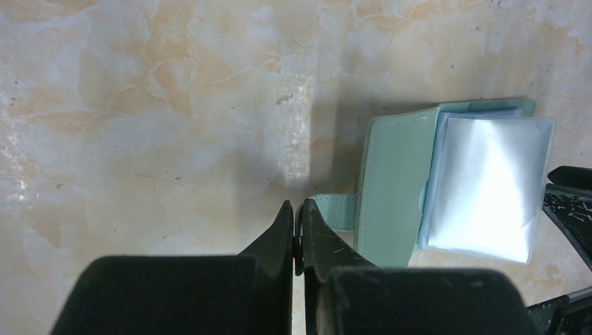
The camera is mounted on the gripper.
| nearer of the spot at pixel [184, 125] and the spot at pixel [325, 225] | the spot at pixel [325, 225] |
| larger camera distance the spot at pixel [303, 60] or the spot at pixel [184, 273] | the spot at pixel [303, 60] |
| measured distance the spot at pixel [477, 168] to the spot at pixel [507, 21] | 9.3 cm |
